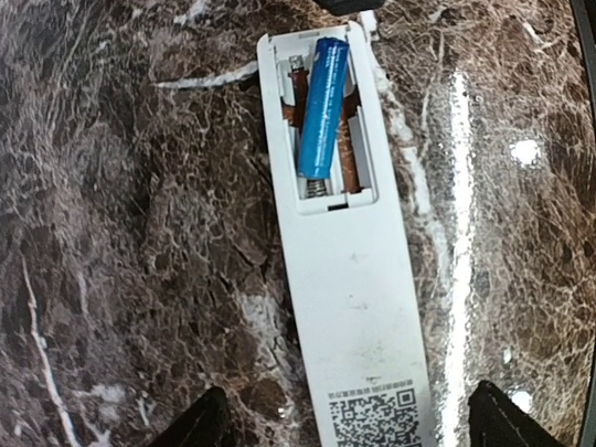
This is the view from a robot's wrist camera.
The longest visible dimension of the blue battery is 42 millimetres.
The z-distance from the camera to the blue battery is 106 millimetres.
